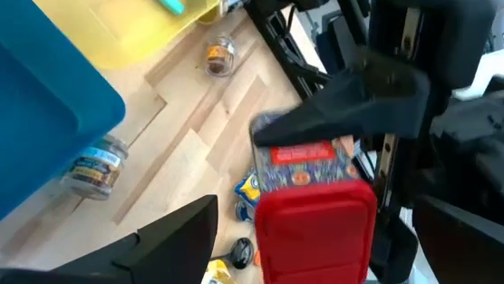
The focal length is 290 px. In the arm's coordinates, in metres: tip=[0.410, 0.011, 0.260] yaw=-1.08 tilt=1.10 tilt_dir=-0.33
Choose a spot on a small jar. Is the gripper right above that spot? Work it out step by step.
Small jar: at (90, 166)
Going straight down, the gripper lands at: (318, 206)
Offset right in the picture ≈ 0.006 m (as if seen from straight overhead; perspective puts the point's pixel left of the landing spot)
Offset up in the picture ≈ 0.054 m
Picture right, in the arm's axes = (cos(yaw), sin(yaw)) = (cos(-1.08), sin(-1.08)) = (0.471, -0.882)
Picture up, in the arm's axes = (-sin(yaw), cos(yaw)) = (0.882, 0.471)
Move = offset right · picture right + offset up · picture up = 0.006 · (0.471, -0.882) + 0.054 · (0.882, 0.471) = (0.050, 0.020) m
Goal = tip + move = (0.410, 0.011) + (0.050, 0.020) = (0.460, 0.031) m
Length of the move = √(0.050² + 0.020²) = 0.054 m
Lined up (within 0.02 m)? 0.054 ≥ 0.02, so no
